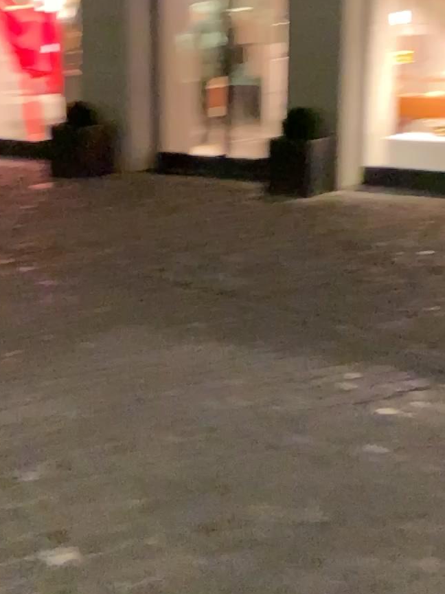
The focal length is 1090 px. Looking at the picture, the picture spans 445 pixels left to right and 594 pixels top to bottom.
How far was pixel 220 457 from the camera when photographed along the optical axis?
3.49 meters

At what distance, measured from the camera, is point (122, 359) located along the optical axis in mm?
4586

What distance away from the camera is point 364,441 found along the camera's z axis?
364 cm

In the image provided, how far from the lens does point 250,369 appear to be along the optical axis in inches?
175

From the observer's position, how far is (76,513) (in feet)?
10.1

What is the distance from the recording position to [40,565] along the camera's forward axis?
280 centimetres
